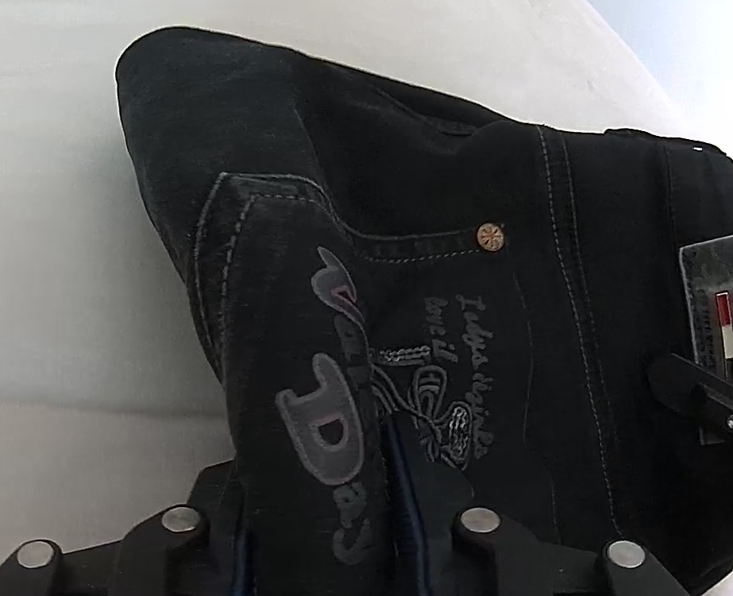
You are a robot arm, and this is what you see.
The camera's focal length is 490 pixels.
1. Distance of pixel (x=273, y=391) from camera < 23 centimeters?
Yes.
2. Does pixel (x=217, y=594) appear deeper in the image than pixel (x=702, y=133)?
No.
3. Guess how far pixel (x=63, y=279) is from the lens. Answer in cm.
13.5 centimeters.
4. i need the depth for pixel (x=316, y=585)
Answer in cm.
7.8 centimeters.
